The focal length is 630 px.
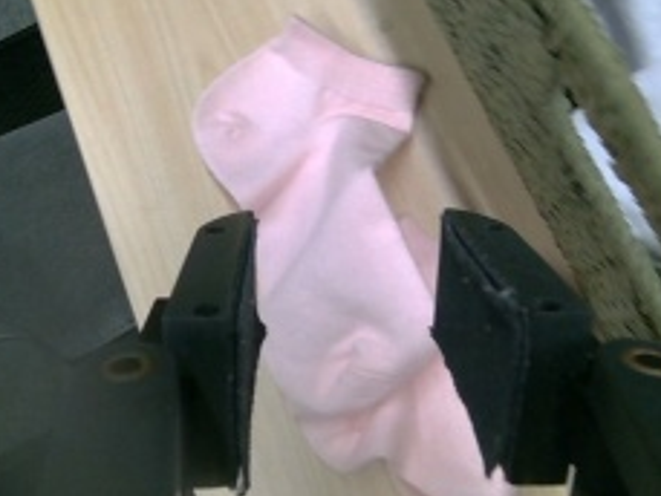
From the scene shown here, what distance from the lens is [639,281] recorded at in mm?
168

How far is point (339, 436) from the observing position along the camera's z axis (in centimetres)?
25.1

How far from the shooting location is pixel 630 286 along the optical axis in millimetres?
177

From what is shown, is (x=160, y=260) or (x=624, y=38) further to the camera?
(x=160, y=260)

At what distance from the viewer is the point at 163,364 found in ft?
0.232

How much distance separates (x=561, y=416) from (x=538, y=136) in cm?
13.4

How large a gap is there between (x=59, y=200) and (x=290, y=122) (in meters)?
0.197

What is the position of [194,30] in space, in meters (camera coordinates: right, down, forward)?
(-0.062, -0.100, 0.279)

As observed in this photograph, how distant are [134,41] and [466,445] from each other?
22.7cm

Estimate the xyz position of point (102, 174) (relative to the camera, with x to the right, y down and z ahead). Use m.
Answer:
(-0.106, -0.034, 0.282)

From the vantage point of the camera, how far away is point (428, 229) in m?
0.250

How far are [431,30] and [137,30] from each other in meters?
0.136

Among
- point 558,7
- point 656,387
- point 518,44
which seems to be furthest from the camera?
point 518,44

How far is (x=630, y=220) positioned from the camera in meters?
0.175

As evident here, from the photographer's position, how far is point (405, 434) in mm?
246

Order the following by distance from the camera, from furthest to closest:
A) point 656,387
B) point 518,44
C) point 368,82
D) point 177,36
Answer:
point 177,36
point 368,82
point 518,44
point 656,387

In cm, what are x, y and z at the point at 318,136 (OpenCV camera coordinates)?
(-0.5, -4.6, 26.0)

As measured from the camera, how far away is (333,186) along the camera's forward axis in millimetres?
259

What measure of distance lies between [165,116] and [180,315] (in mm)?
224

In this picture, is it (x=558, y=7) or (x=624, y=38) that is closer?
(x=558, y=7)

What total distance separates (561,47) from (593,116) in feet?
0.056

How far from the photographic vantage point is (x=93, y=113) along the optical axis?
0.938 feet

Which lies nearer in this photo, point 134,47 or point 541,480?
point 541,480
